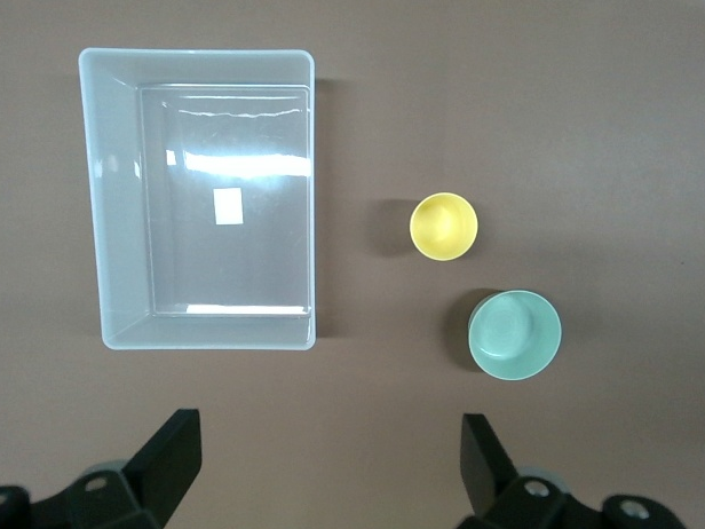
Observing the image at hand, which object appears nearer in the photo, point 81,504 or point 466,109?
point 81,504

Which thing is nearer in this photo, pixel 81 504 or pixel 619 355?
pixel 81 504

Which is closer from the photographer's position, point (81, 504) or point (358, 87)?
point (81, 504)

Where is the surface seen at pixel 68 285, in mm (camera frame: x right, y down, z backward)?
(-378, 28, -591)

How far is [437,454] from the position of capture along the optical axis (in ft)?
2.070

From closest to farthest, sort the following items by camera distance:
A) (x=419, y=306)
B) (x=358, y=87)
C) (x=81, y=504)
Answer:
(x=81, y=504)
(x=358, y=87)
(x=419, y=306)

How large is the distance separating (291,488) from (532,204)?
522mm

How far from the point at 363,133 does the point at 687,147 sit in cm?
42.4

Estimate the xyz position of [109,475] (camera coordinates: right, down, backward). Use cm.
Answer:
(-6.1, 5.3, -11.0)

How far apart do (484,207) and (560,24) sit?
9.54 inches

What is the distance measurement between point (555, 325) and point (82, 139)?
649 millimetres

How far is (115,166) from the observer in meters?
0.514

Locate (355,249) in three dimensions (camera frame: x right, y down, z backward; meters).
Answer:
(0.004, -0.020, -0.587)

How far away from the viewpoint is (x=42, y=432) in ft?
2.036

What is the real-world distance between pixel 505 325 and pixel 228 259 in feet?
1.258

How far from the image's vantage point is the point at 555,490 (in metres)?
0.103

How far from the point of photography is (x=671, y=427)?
0.627 meters

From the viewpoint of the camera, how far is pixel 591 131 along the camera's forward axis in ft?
1.859

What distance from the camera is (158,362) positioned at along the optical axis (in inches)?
23.91

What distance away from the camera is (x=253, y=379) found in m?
0.612

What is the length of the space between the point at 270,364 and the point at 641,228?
53.4 cm

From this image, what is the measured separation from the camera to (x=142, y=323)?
56.9cm

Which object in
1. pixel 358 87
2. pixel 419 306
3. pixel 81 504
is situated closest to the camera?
pixel 81 504
